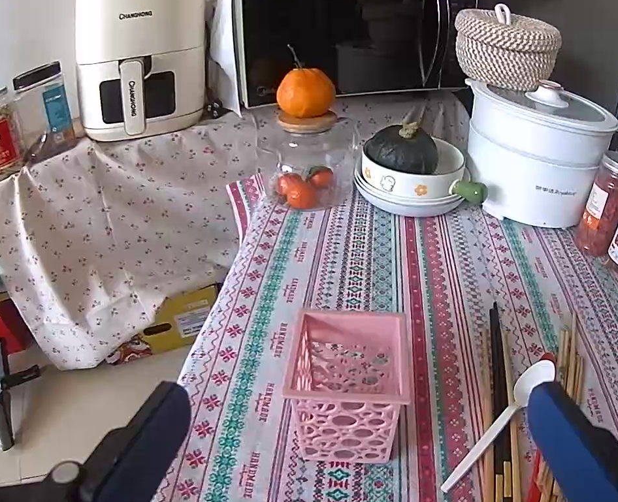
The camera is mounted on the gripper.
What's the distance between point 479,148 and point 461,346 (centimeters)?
Looks like 30.7 centimeters.
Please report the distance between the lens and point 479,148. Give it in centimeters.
Somewhere near 52.7 centimeters.
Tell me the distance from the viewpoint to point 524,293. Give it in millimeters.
About 420 millimeters from the camera.
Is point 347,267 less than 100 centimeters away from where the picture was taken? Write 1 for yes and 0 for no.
1
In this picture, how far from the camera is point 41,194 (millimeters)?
I'd say 573 millimeters.
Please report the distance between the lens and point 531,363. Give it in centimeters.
Somewhere near 34.0 centimeters.
